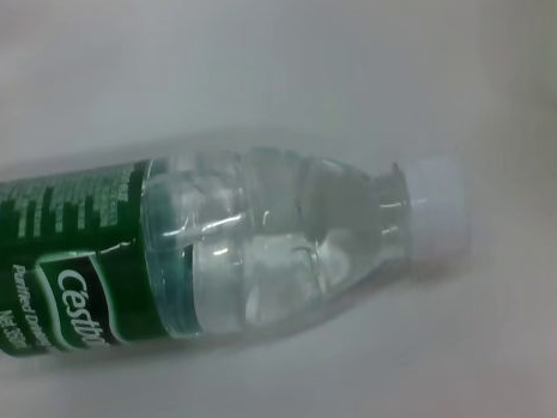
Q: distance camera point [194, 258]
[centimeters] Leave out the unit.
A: 21.2
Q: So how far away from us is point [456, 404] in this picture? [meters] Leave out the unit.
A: 0.234
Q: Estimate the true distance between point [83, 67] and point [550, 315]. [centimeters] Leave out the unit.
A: 20.8
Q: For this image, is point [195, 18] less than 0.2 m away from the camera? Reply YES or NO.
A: NO
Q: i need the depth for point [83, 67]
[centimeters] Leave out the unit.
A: 31.0
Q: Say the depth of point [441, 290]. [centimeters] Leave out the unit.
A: 25.0
